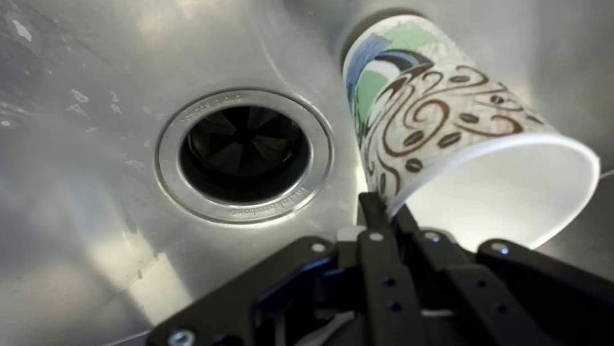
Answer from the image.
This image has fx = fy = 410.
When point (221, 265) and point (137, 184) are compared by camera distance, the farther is point (221, 265).
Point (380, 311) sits 87 millimeters from the camera.
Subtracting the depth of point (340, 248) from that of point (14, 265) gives 173 millimeters.
